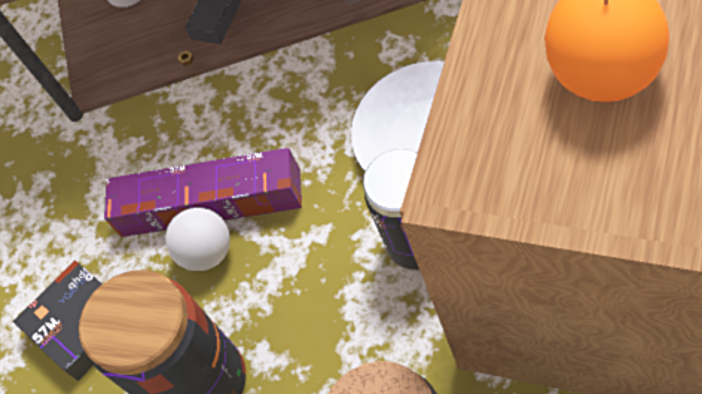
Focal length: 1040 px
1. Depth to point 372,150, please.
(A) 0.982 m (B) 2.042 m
A
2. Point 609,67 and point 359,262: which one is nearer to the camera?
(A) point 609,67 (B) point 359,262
A
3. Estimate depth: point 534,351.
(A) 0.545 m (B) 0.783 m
B
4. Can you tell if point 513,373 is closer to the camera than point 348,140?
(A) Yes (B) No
A
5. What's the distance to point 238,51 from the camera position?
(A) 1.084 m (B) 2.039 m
A
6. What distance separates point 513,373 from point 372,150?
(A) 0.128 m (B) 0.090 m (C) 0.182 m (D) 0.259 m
D
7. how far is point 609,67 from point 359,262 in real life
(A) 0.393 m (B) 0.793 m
A
